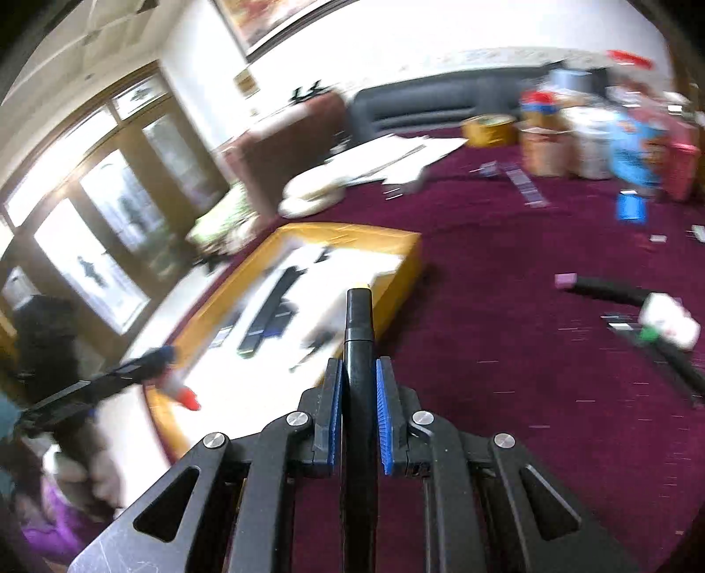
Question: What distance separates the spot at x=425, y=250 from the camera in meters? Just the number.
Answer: 0.314

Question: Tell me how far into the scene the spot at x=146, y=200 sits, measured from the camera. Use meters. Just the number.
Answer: 2.211

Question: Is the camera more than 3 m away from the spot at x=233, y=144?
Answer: nope

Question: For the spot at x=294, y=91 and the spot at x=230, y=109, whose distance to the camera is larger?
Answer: spot at x=230, y=109

